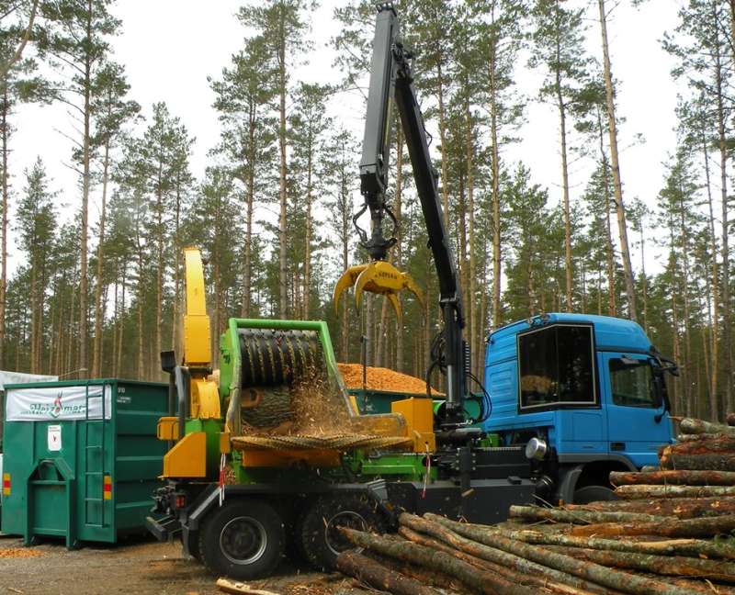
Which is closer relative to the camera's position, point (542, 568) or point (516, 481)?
point (542, 568)

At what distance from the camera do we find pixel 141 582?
309 inches

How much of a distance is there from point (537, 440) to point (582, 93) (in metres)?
19.7

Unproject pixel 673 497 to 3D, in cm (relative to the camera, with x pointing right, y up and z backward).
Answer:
(254, -166, -595)

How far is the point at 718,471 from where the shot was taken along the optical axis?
19.5 ft

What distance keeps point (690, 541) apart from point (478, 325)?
42777 millimetres

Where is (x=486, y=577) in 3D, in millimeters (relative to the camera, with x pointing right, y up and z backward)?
(870, -2045, -5246)

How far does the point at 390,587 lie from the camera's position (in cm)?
597

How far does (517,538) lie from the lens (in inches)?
230

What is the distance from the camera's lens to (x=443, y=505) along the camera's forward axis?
886 centimetres

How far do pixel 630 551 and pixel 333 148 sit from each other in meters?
28.7

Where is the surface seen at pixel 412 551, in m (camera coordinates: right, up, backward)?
(0.38, -2.16, -6.11)

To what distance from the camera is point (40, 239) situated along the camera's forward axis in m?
40.8

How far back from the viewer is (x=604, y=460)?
9.35 metres

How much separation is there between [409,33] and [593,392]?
1681 centimetres

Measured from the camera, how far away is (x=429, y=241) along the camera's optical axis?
408 inches

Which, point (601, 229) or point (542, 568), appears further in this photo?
point (601, 229)

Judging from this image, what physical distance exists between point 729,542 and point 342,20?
73.9 feet

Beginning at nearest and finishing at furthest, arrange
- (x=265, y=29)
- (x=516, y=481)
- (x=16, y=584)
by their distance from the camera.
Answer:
(x=16, y=584), (x=516, y=481), (x=265, y=29)

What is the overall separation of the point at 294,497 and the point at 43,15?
2137 centimetres

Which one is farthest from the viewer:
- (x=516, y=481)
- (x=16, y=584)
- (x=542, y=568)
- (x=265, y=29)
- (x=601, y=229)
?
(x=601, y=229)

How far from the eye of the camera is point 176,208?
37.8 meters
